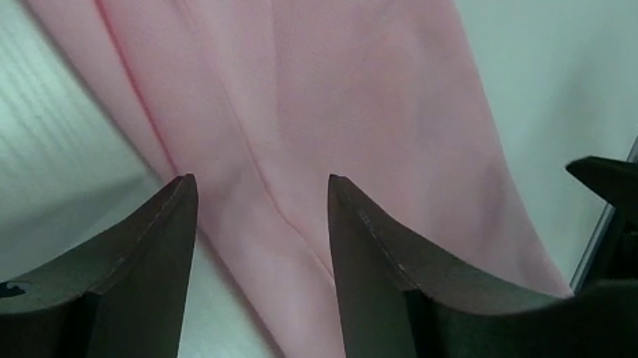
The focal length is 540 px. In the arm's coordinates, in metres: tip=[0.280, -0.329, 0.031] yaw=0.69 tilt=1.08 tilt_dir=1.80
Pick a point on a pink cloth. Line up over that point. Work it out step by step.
Pink cloth: pixel (277, 19)
Going straight down, the gripper lands at: (218, 182)
Gap right in the image ≈ 0.021 m
Gap up in the image ≈ 0.052 m
Image right, in the arm's axes = (cos(yaw), sin(yaw)) = (cos(0.69), sin(0.69)) = (0.771, 0.637)
Image up, in the arm's axes = (-sin(yaw), cos(yaw)) = (-0.637, 0.771)
Move = gap right × image right + gap up × image up = 0.021 × (0.771, 0.637) + 0.052 × (-0.637, 0.771) = (-0.017, 0.053) m
Goal = tip + move = (0.280, -0.329) + (-0.017, 0.053) = (0.263, -0.276) m
Distance to move = √((-0.017)² + 0.053²) = 0.056 m
Already lined up (within 0.02 m)? 0.056 ≥ 0.02, so no
